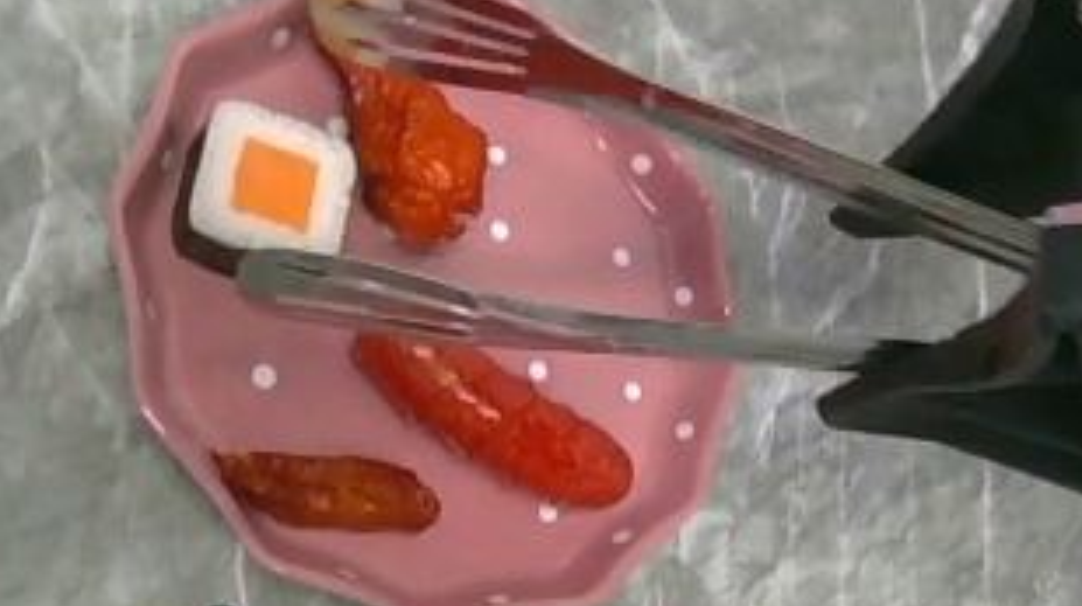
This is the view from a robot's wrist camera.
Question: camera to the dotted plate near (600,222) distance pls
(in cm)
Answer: 44.4 cm

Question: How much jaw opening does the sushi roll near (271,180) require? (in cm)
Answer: 4.1 cm

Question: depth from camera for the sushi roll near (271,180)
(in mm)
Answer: 361 mm

